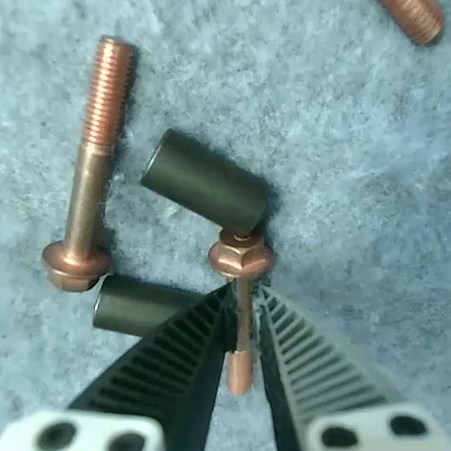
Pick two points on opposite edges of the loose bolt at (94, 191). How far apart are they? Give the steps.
Actual size ≈ 7.5 cm
Edge pixels: (68, 291), (133, 46)
Apparent size = √((133 − 68)² + (291 − 46)²) = 253 px
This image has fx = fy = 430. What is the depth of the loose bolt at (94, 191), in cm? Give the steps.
Depth = focal length × actual size / apparent size = 430 × 7.5 / 253 = 12.7 cm
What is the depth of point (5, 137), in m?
0.126
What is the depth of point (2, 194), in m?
0.135
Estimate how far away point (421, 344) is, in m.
0.164
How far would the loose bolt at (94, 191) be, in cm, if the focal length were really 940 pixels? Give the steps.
Depth = focal length × actual size / apparent size = 940 × 7.5 / 253 = 27.9 cm
